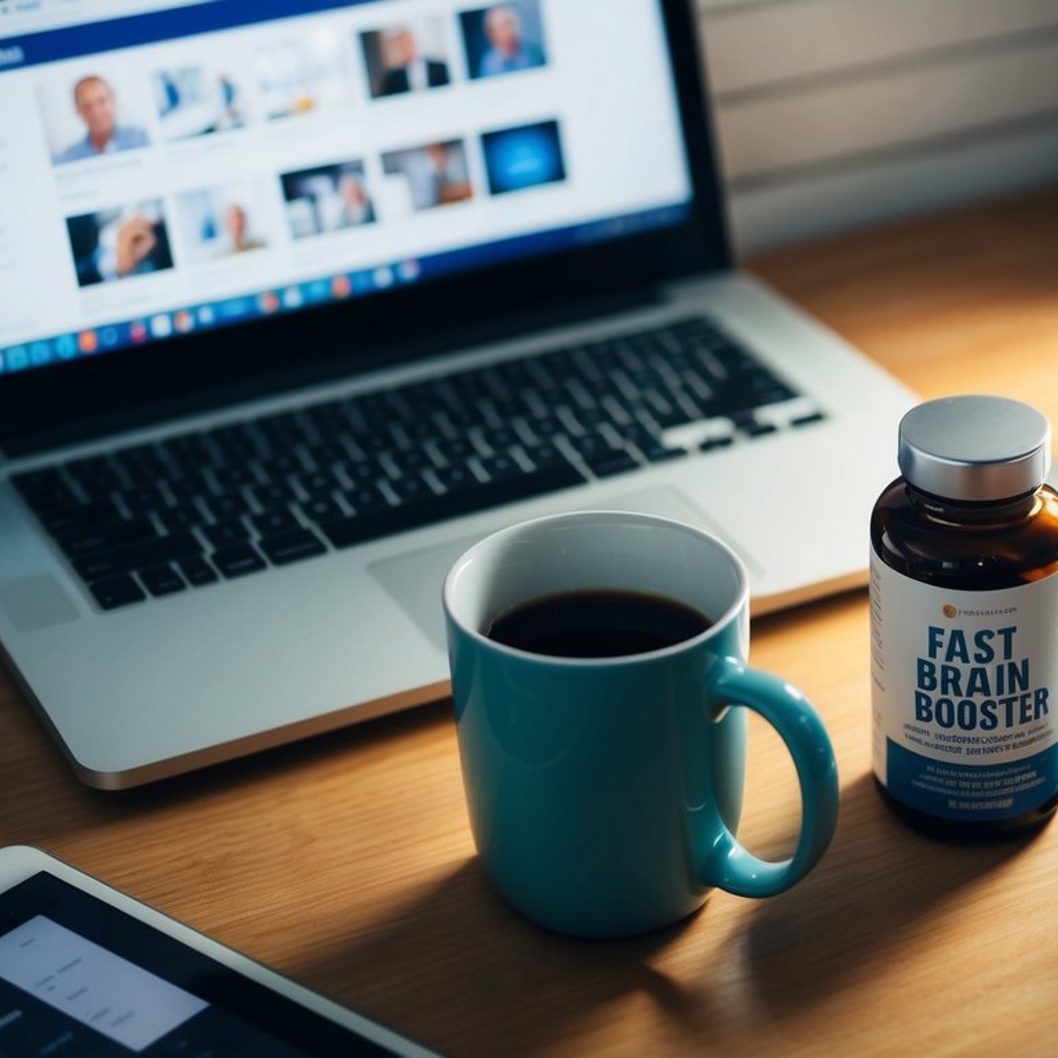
Operator: Let me check the distance from the teal coffee mug at [617, 721] to the silver bottle cap at [974, 449].
Robot: About 4.3 inches.
Operator: the laptop keyboard at [397, 456] vs the amber glass bottle at [970, 621], which is further away
Robot: The laptop keyboard is the farther one.
Operator: The spot at [402, 289] or the silver bottle cap at [974, 449]: which one is nearer the camera?
Robot: The silver bottle cap at [974, 449] is nearer.
Operator: What's the camera depth reading for the teal coffee mug at [617, 721]?
Robot: Roughly 23.3 inches from the viewpoint.
Operator: Between the laptop keyboard at [397, 456] and the spot at [402, 289], what's the distance?
Robot: Around 3.0 inches, point to point.
Operator: I want to know how far the spot at [659, 620] is from the amber glass bottle at [970, 621].
Robot: Roughly 3.2 inches in a straight line.
Operator: Checking: how far is the spot at [766, 13] from my camera right now?
Robot: It's roughly 38.2 inches from the lens.
